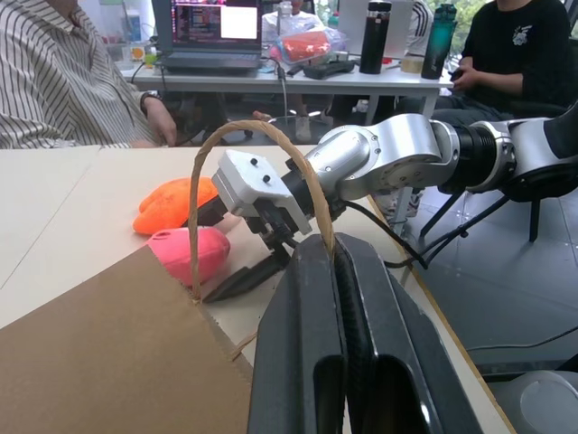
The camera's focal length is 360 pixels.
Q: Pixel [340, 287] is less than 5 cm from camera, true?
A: no
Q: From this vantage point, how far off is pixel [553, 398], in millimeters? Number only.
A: 348
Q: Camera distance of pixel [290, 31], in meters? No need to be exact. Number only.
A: 1.29
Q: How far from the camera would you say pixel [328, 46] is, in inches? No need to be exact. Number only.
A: 41
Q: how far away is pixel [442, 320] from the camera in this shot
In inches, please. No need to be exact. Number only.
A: 13
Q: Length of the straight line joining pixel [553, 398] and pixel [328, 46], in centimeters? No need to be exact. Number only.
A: 100
